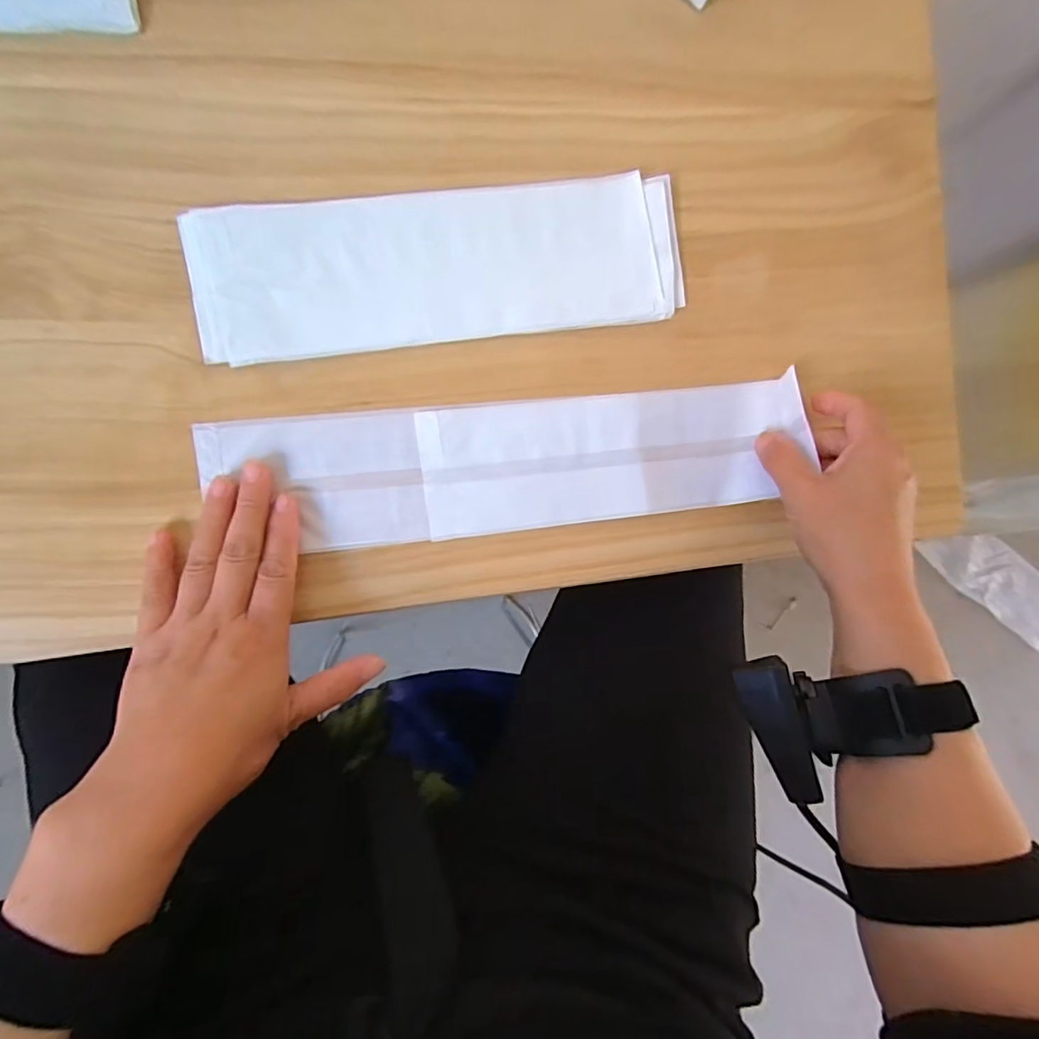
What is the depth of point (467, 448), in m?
0.325
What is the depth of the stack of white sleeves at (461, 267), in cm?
32.0
